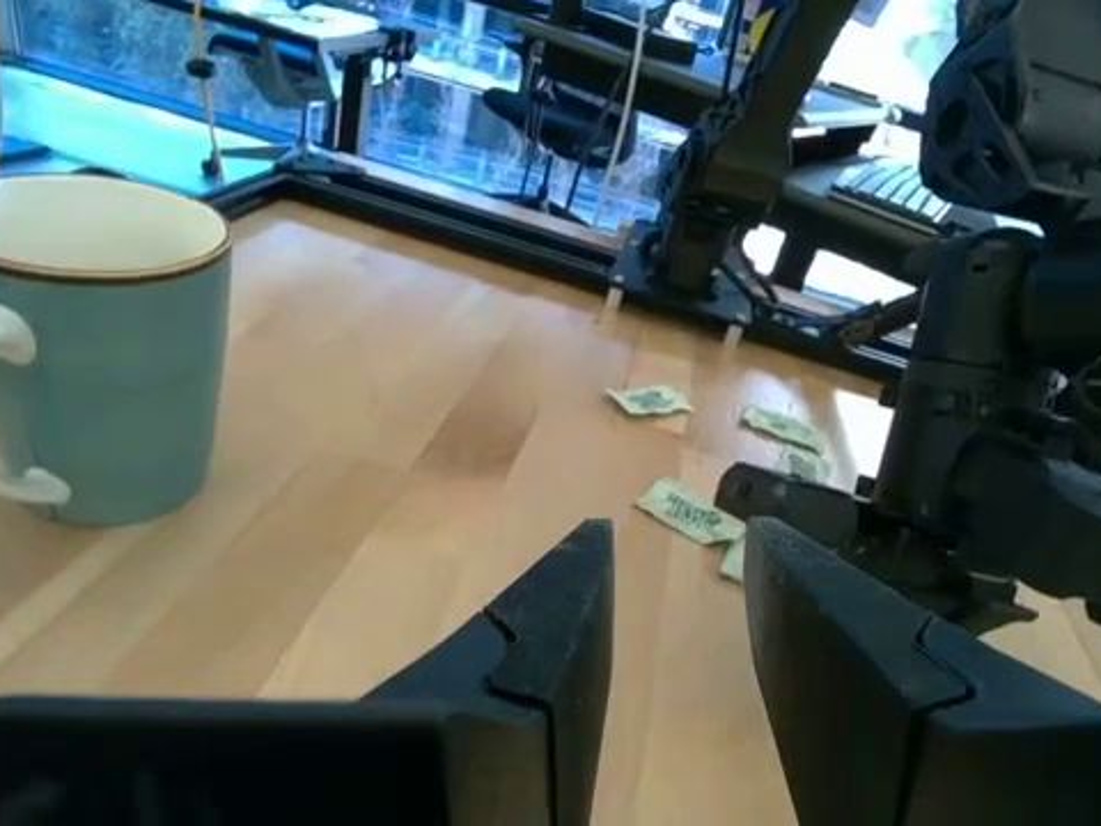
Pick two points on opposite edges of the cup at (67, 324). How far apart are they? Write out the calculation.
Real span ~ 13.0 cm
Edges: (43, 509), (88, 177)
Span in the image = sqrt((88 - 43)**2 + (509 - 177)**2) = 335 px
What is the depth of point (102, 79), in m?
3.166
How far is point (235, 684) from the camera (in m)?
0.262
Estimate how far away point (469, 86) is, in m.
3.083
